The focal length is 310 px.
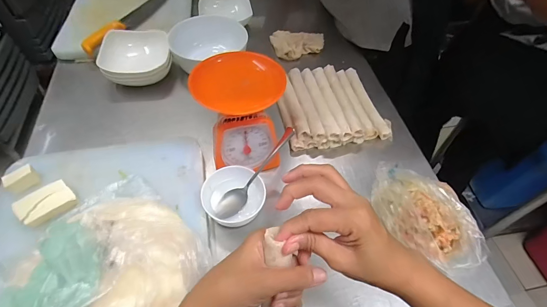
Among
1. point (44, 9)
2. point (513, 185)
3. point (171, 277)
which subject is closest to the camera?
point (171, 277)

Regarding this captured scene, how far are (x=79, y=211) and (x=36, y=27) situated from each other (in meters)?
1.770

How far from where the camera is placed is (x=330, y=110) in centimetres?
65.4

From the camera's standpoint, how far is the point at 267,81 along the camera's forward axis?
508 mm

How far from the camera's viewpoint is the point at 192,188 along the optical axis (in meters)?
0.539

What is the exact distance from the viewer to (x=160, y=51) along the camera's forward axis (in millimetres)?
701

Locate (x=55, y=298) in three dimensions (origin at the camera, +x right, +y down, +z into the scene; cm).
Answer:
(-27.0, 18.0, 38.3)

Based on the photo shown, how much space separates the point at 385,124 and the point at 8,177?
0.705 metres

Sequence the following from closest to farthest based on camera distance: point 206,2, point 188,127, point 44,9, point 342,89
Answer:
point 188,127 → point 342,89 → point 206,2 → point 44,9

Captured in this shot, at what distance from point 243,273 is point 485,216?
57.58 inches

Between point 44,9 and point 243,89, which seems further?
point 44,9

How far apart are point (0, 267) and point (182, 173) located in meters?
0.277

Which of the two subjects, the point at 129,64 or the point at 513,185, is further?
the point at 513,185

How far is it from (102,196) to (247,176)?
0.247 m

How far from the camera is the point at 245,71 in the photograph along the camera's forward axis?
19.83 inches

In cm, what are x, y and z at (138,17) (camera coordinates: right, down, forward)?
(-38.2, -38.5, 87.6)

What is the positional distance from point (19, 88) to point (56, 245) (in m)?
1.522

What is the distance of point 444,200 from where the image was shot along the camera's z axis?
0.492 m

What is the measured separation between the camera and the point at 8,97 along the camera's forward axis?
1452 millimetres

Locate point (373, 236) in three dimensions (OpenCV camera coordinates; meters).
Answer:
(0.083, 0.069, 0.256)

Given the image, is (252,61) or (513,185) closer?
(252,61)

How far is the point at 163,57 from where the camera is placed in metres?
0.698

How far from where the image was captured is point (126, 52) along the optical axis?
27.42 inches
